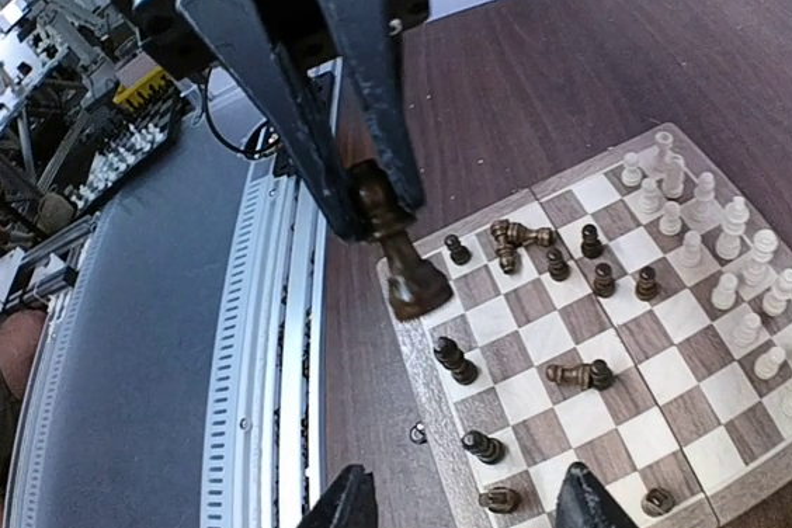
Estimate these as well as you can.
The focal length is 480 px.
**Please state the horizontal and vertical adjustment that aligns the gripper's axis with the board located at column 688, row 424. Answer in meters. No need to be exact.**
0.14m right and 0.12m down.

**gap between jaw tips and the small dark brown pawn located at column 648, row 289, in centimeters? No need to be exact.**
24cm.

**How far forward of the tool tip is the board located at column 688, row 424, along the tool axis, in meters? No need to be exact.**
0.12m.

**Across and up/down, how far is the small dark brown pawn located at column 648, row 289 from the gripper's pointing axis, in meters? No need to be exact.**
0.12m right and 0.07m down.

